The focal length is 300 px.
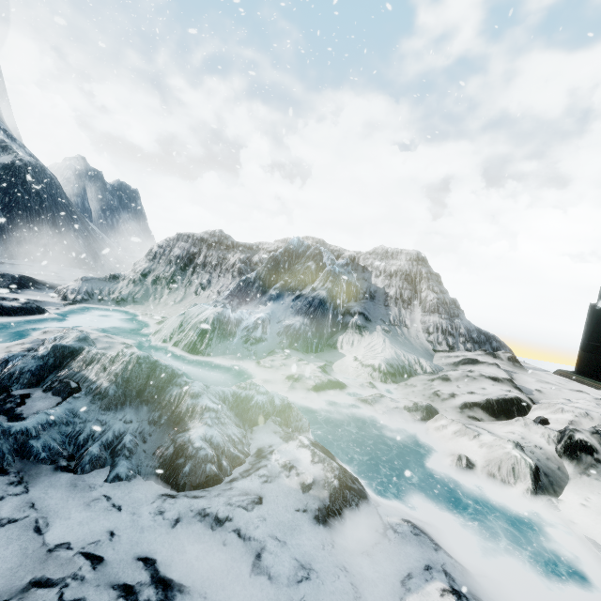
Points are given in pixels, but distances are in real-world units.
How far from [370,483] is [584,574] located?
2.70 metres

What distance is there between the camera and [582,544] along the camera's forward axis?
4086 mm

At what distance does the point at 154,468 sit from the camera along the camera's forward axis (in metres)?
3.88

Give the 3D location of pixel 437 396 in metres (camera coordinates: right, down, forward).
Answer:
(3.69, 2.60, 8.12)

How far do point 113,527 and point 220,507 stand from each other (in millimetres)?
1042

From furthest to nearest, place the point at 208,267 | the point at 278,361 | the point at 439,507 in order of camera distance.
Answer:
the point at 208,267 > the point at 278,361 > the point at 439,507

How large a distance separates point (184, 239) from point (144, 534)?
18.1 m

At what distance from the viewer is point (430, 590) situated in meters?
2.88

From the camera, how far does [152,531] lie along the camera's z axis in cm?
304

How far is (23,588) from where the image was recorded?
7.34ft

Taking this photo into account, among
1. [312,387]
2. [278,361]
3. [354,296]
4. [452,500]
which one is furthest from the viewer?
[354,296]

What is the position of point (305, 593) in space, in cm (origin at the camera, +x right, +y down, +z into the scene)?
(5, 262, 269)

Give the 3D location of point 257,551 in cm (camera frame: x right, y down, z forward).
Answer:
(-43, 251, 300)

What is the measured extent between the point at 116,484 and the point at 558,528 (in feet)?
20.0

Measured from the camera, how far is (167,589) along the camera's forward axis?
2.51 m

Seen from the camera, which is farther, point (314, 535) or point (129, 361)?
point (129, 361)

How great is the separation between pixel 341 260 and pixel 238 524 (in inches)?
603

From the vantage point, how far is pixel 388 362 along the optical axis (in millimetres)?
10250

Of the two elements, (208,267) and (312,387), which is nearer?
(312,387)

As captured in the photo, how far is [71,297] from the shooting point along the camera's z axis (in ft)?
46.8

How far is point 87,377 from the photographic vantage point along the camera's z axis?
4.68 meters

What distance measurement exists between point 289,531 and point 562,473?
5.10m
